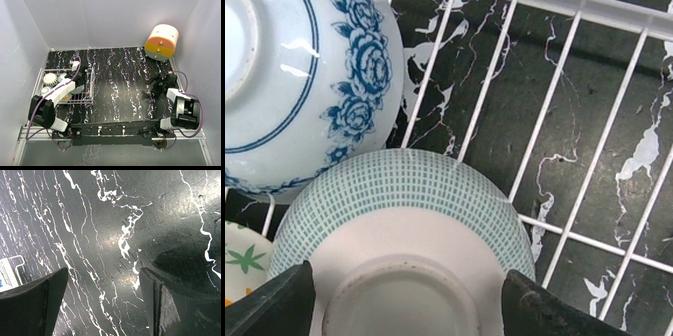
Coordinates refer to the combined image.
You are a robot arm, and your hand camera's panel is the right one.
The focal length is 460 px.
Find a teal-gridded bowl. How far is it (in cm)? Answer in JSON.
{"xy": [396, 201], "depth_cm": 14.8}
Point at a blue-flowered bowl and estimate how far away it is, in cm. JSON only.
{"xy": [268, 55], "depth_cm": 15.5}
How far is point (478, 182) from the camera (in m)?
0.16
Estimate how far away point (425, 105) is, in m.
0.24
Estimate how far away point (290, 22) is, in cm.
15.7
